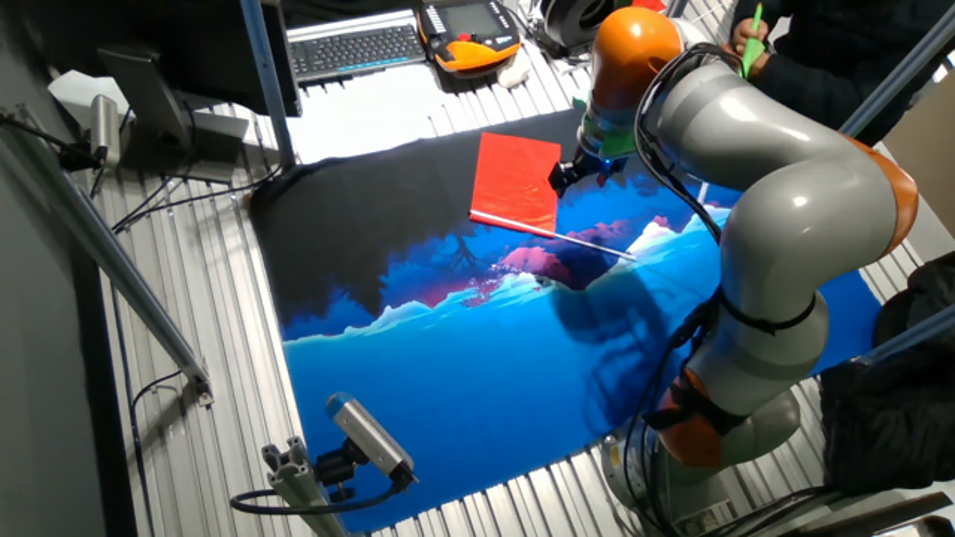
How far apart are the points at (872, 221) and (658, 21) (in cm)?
42.6
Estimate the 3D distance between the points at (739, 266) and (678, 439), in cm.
32.3
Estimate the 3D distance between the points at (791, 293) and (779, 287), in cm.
1.9
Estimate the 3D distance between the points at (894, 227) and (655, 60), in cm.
39.6
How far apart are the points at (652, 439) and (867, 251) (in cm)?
42.4
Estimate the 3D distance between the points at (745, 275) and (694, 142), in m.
0.194
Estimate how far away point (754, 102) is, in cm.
82.9
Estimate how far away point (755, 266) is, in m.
0.731
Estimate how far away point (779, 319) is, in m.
0.783
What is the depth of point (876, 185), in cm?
71.5
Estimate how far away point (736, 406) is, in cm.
90.2
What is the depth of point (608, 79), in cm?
100.6
